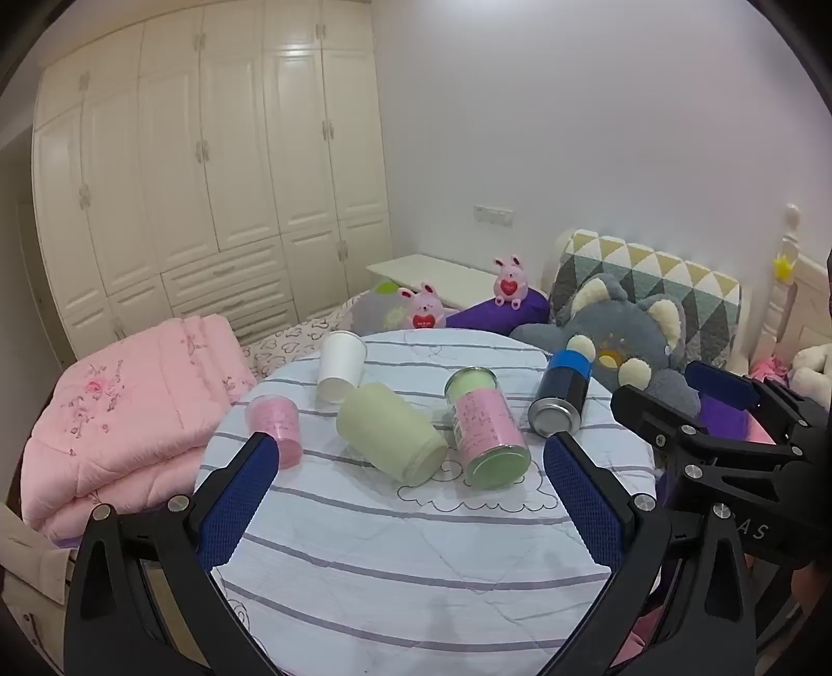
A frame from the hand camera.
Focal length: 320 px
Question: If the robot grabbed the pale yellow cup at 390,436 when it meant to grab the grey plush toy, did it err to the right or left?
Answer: Left.

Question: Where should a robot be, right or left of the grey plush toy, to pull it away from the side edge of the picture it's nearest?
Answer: Left.

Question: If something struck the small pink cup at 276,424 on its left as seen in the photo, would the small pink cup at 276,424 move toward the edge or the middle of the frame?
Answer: The middle.

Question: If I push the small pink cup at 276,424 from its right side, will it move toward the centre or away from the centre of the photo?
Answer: Away from the centre.

